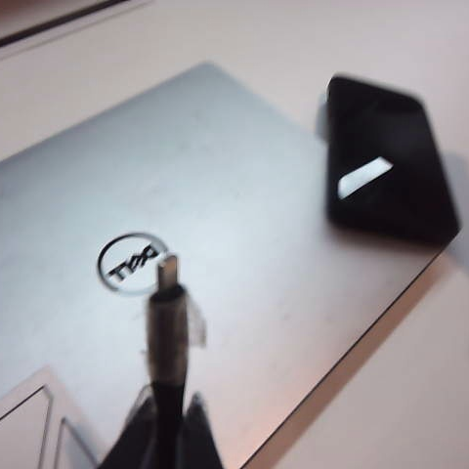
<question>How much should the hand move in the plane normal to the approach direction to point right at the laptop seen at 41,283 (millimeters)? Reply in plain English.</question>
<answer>You'd move 83 mm left and 57 mm down.</answer>
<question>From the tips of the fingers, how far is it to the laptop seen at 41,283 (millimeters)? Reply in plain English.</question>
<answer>It's 163 mm.</answer>
